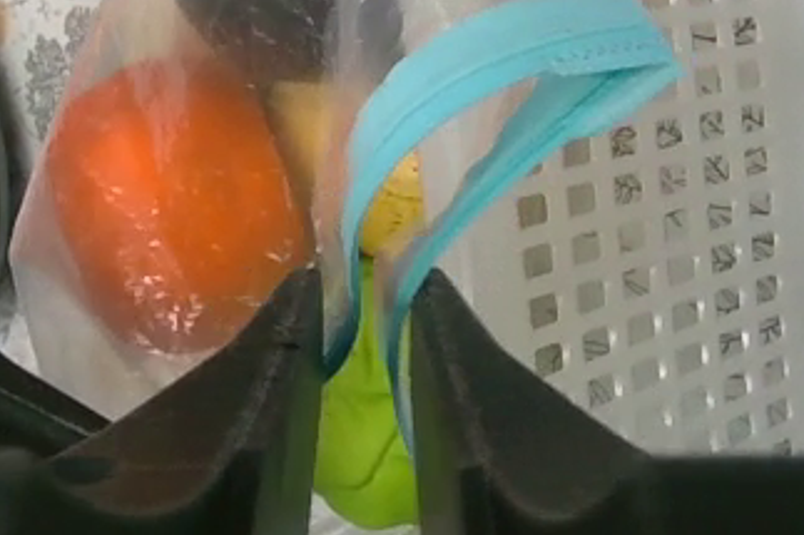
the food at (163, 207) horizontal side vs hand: Left.
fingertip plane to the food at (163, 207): 0.062 metres.
